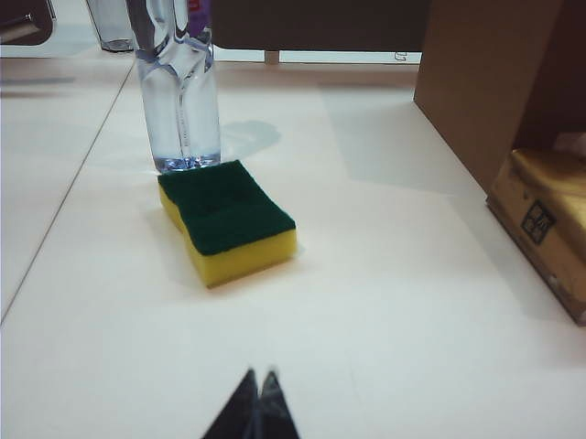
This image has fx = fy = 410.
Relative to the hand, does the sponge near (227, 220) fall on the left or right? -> Left
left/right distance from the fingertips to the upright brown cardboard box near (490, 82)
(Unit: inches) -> Right by 6.9 in
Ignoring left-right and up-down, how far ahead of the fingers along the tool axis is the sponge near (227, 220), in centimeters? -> 18.7 cm
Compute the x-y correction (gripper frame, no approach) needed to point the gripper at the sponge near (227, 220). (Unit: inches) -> Left by 1.7 in, then down by 2.4 in
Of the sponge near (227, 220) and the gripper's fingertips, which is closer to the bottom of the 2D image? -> The gripper's fingertips
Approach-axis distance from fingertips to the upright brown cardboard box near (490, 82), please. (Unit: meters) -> 0.321 m
